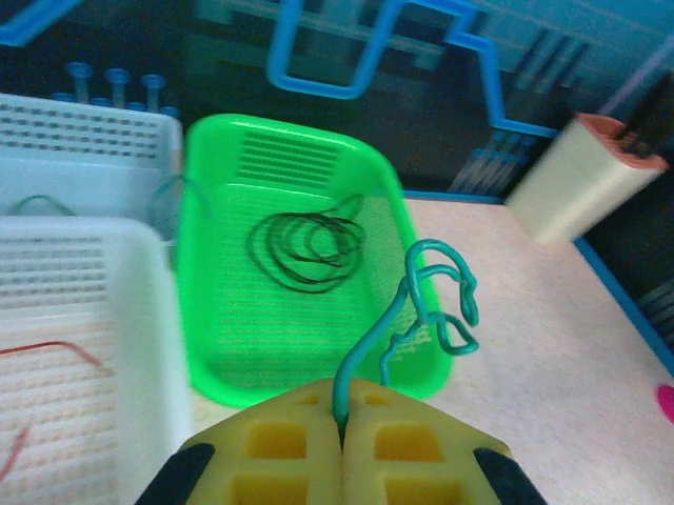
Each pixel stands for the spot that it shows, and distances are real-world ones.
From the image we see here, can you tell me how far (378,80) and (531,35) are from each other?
8.68 inches

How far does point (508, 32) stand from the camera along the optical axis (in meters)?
0.544

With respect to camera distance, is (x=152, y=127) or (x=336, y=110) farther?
(x=336, y=110)

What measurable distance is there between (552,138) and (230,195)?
0.578m

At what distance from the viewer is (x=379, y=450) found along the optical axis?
74 millimetres

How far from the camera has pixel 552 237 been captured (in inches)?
29.30

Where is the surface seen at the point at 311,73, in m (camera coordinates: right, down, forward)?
(-0.033, -0.226, 0.516)

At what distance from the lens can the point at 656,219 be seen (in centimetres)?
72.6

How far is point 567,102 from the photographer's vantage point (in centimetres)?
67.4

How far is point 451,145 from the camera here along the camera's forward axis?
685mm

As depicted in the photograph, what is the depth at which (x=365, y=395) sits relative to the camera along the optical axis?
8.2 centimetres

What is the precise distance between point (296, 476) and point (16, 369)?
399 mm

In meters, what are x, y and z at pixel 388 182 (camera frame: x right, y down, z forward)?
(0.069, -0.094, 0.553)

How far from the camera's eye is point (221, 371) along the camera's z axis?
0.404m

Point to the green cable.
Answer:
(421,305)

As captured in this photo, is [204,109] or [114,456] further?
[204,109]

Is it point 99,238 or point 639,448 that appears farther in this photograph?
point 639,448

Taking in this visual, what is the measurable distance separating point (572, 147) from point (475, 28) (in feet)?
0.922
